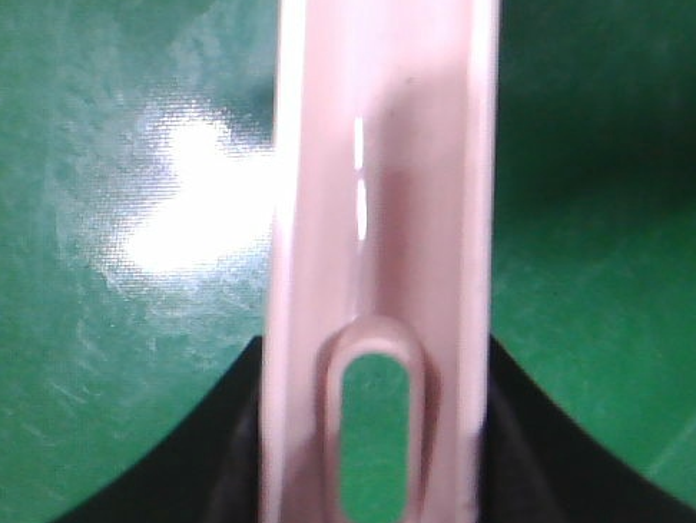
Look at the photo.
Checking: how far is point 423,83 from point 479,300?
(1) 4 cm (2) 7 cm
1
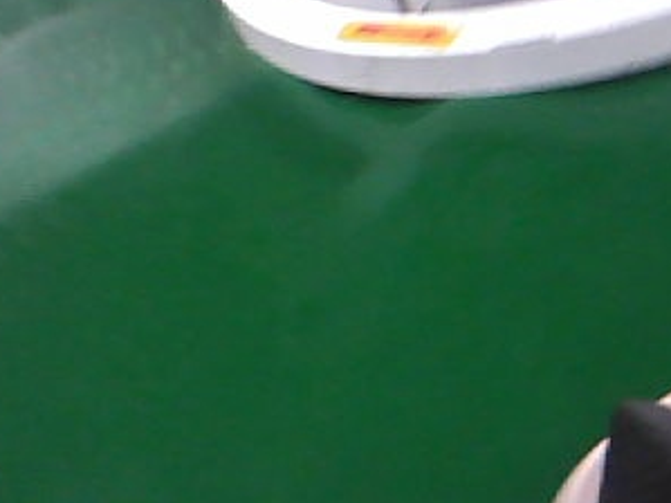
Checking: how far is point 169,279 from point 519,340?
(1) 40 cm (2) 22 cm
2
